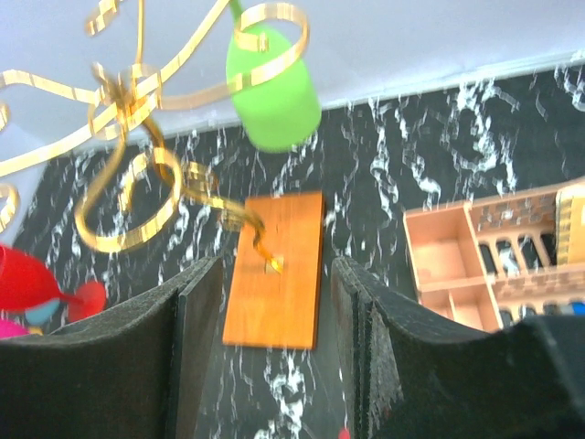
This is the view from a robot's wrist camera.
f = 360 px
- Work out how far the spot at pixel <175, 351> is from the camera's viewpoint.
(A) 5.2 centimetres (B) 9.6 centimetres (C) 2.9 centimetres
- (B) 9.6 centimetres
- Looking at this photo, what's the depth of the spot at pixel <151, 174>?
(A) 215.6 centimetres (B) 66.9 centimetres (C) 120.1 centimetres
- (B) 66.9 centimetres
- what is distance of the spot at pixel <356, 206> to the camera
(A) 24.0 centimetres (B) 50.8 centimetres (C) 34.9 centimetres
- (B) 50.8 centimetres
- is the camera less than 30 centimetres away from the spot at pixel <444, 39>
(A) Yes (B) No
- (B) No
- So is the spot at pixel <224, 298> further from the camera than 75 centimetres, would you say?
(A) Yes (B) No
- (B) No
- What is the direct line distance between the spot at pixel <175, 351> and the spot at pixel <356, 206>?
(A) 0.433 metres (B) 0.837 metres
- (A) 0.433 metres
